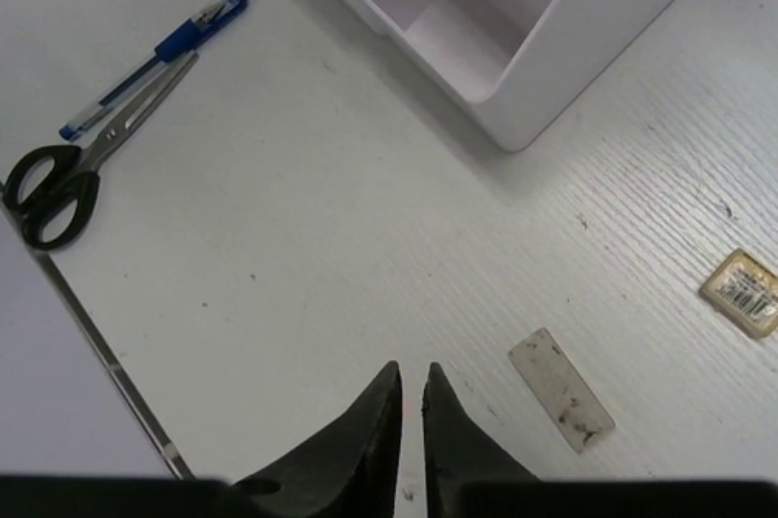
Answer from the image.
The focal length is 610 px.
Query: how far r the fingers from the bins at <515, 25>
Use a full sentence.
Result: The Euclidean distance from the gripper fingertips to the bins at <515, 25> is 21.3 cm.
